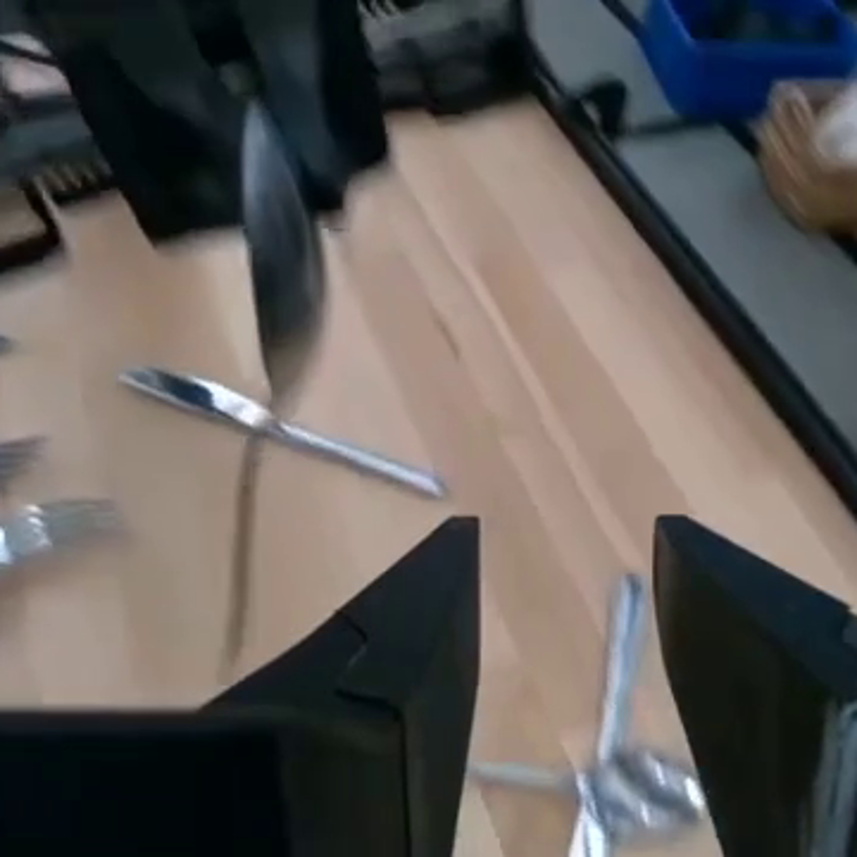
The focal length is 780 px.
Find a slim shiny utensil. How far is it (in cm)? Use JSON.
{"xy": [201, 396], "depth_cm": 48.8}
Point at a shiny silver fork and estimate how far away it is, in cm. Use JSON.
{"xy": [58, 524], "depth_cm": 42.8}
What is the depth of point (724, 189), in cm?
206.4
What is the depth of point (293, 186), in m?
0.155
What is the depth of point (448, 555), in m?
0.089
